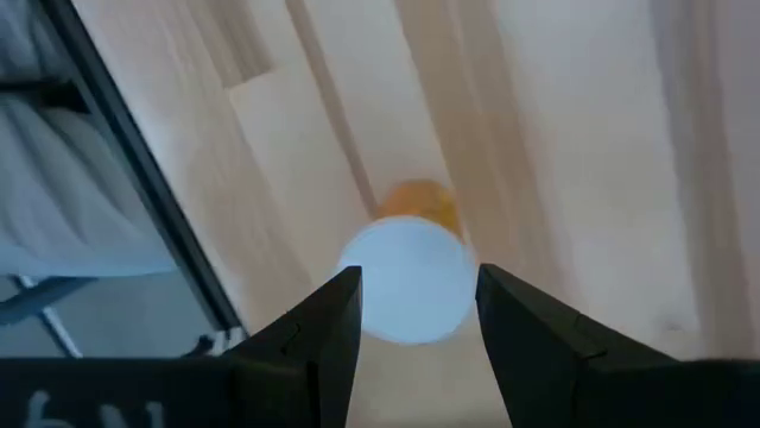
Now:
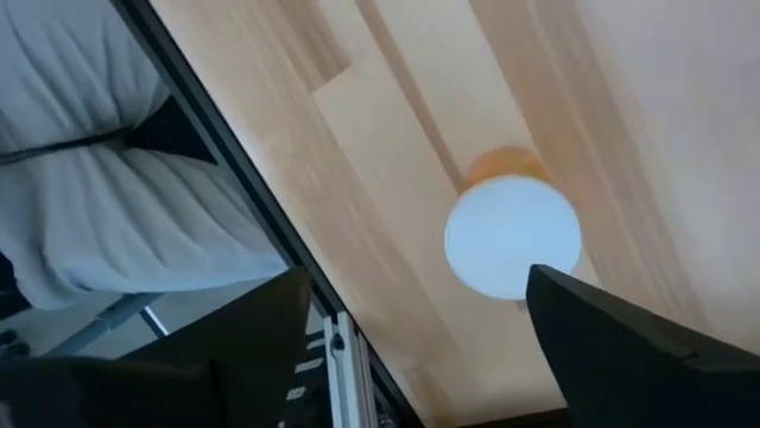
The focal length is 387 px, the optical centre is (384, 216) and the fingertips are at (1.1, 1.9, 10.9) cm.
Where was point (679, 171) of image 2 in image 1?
[578, 229]
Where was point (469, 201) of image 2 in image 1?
[372, 235]
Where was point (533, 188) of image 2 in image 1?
[434, 235]
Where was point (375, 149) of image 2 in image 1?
[289, 158]
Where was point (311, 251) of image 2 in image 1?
[207, 255]
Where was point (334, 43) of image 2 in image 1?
[257, 41]
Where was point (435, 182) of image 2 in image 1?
[346, 202]
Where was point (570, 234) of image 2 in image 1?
[463, 288]
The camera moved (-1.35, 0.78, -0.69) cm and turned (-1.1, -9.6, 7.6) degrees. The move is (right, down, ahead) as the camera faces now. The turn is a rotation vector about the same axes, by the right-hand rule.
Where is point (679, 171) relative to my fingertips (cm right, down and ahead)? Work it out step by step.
In image 1: (578, 229)
Lens distortion: small, but the parallax is too slight for a reliable depth
Depth by eye: about 16.6 cm
Right of the camera = (x - centre x) * depth / focal length = (679 - 384) * 16.6 / 387 = 12.7 cm
Down from the camera = (y - centre y) * depth / focal length = (171 - 216) * 16.6 / 387 = -1.9 cm
From the fingertips = (right, down, depth) - fingertips = (12.7, -1.9, 16.6) - (1.1, 1.9, 10.9) = (11.6, -3.8, 5.7) cm
Is that point where the fingertips would close? no
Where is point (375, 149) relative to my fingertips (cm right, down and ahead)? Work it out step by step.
In image 1: (289, 158)
Lens distortion: small
Without the rotation = (289, 158) rotated by (1.1, 9.6, -7.6) degrees = (348, 161)
Disparity in x = 348 - 375 = -27 px
Pixels from centre = 348 - 384 = -36 px
Depth = (focal length * move right - pixels from centre * move ahead) / disparity = (387 * (-1.35) - (-36) * (-0.69)) / (-27) = (-522.45 - 24.84) / (-27) = -547.29 / (-27) = 20.3 cm
Right of the camera = (x - centre x) * depth / focal length = (375 - 384) * 20.3 / 387 = -0.5 cm
Down from the camera = (y - centre y) * depth / focal length = (149 - 216) * 20.3 / 387 = -3.5 cm
From the fingertips = (right, down, depth) - fingertips = (-0.5, -3.5, 20.3) - (1.1, 1.9, 10.9) = (-1.6, -5.4, 9.4) cm
Is that point where the fingertips would close? no
